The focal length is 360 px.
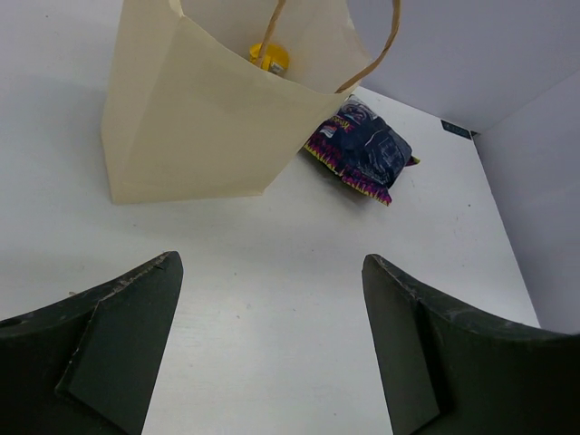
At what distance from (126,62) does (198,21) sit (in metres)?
0.10

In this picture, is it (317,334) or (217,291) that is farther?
(317,334)

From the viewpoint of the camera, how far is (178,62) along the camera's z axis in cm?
26.2

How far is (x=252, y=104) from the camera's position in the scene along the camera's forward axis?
0.31 metres

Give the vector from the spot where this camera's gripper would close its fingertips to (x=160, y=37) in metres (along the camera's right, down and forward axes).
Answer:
(-0.084, -0.151, 0.109)

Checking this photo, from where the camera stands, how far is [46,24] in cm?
48.9

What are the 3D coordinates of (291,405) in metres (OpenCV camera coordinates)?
(0.010, 0.225, 0.431)

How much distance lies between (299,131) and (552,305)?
73.2cm

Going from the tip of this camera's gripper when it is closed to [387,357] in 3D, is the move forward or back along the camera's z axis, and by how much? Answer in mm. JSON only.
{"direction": "back", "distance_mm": 35}

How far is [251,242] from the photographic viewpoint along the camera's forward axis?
0.50 meters

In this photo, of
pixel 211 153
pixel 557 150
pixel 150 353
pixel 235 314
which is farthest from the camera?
pixel 557 150

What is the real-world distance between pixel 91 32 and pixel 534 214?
955 millimetres

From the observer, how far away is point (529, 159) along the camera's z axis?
85.2 cm

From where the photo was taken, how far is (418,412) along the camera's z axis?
88 mm

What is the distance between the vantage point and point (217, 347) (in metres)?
0.42

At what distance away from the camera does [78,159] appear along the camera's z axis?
17.05 inches

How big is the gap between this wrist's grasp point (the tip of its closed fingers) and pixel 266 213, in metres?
0.38

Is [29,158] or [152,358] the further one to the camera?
[29,158]

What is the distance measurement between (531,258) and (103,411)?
95.0cm

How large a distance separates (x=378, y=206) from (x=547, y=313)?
475mm

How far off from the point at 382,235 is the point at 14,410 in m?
0.61

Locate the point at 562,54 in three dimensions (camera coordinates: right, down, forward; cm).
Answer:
(59.1, -35.2, 74.6)

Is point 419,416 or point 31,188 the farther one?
point 31,188

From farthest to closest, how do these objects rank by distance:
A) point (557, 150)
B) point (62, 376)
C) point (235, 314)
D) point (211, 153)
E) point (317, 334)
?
point (557, 150) > point (317, 334) > point (235, 314) > point (211, 153) > point (62, 376)

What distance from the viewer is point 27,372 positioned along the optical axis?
6.1 centimetres

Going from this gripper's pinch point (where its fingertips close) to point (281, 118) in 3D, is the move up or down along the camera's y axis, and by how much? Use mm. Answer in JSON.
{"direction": "up", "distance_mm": 116}

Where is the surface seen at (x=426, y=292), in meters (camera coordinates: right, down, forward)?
(0.040, 0.020, 0.099)
